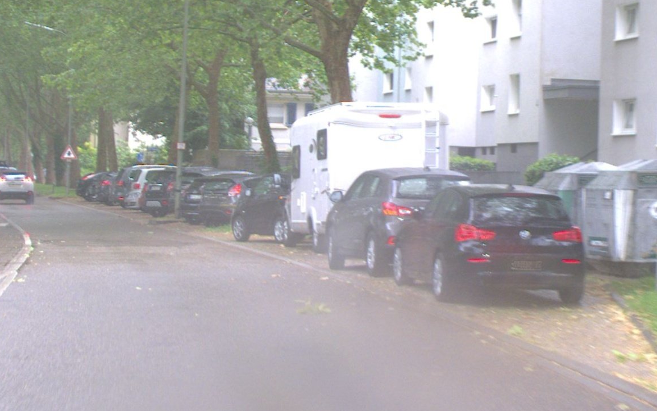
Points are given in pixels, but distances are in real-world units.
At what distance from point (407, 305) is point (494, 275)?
199cm

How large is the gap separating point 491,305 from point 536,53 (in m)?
48.3

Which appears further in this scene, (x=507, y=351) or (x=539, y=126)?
(x=539, y=126)

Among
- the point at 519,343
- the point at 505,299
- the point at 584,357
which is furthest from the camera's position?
the point at 505,299

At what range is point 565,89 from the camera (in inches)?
2620

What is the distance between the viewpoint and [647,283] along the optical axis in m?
24.3

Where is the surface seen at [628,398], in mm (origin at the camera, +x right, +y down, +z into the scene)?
(1998, 1275, 12941)

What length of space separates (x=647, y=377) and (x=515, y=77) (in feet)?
190

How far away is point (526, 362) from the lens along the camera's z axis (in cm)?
1520

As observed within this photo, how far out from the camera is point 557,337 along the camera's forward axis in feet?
57.6

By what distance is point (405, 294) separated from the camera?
76.2ft

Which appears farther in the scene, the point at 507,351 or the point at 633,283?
the point at 633,283

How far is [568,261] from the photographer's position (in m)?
22.8

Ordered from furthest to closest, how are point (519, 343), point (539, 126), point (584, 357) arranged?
1. point (539, 126)
2. point (519, 343)
3. point (584, 357)

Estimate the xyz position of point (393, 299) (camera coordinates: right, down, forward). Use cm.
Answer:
(73, 105, 2209)

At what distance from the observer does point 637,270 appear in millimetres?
26350

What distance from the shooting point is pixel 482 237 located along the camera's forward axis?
2287 centimetres

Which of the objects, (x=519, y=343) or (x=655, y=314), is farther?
(x=655, y=314)

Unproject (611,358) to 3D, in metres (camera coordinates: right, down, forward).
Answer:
(2.30, 1.23, 15.78)

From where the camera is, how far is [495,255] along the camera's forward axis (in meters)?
22.8

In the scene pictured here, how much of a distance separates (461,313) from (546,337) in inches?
114

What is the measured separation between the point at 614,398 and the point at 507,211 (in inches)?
398

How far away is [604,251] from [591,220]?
4.33ft
